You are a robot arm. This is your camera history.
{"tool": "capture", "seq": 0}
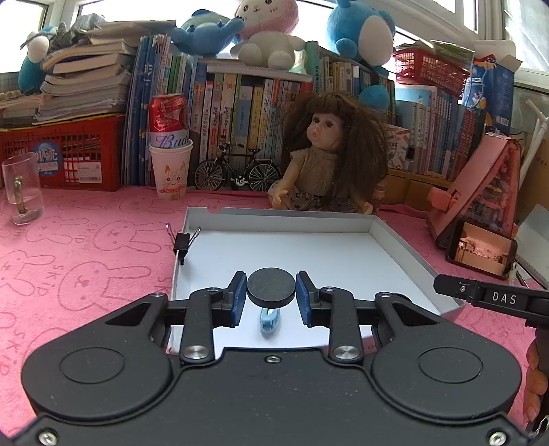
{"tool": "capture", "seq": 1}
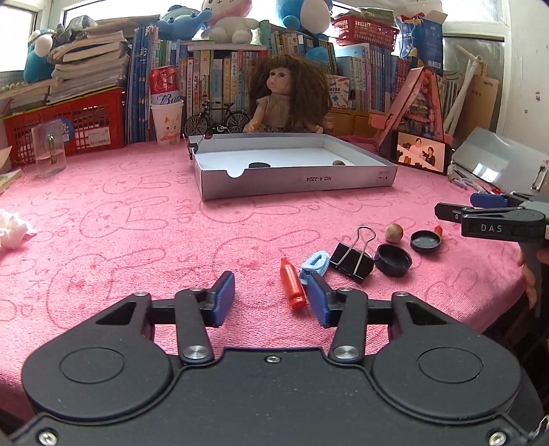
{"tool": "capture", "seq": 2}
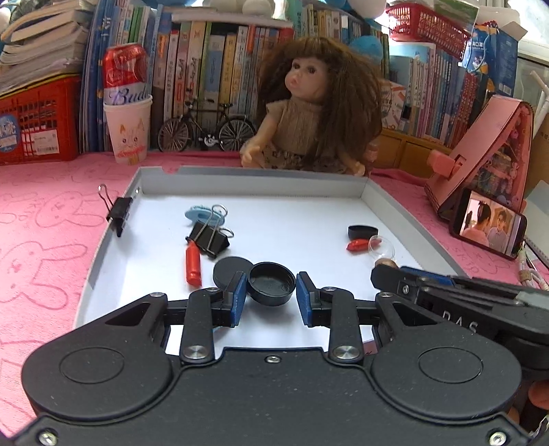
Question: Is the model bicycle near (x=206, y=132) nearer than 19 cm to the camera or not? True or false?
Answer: False.

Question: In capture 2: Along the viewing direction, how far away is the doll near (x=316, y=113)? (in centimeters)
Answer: 33.9 cm.

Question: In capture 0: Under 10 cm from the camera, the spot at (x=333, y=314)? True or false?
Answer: True.

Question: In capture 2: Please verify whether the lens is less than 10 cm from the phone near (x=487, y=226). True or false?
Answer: False.

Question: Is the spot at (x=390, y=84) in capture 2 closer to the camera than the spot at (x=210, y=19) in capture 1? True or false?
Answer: True.

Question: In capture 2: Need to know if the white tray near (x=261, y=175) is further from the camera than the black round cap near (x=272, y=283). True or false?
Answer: True.

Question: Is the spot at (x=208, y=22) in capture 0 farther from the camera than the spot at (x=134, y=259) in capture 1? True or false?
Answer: True.

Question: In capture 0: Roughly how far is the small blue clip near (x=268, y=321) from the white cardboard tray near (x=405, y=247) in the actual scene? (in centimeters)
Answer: 23.9 cm.

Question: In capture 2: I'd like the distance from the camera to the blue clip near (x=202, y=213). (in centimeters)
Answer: 23.4 cm.

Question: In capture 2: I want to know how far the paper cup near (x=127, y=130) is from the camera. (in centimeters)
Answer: 31.0 cm.

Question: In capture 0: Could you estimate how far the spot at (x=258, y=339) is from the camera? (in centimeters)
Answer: 20.2 cm.

